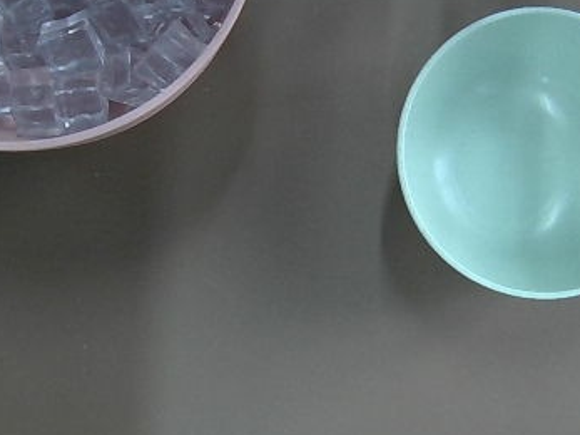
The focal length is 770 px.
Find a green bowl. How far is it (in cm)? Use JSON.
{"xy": [542, 141], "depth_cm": 40.2}
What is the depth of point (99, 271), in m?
0.393
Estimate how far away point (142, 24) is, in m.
0.336
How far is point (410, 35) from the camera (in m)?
0.409
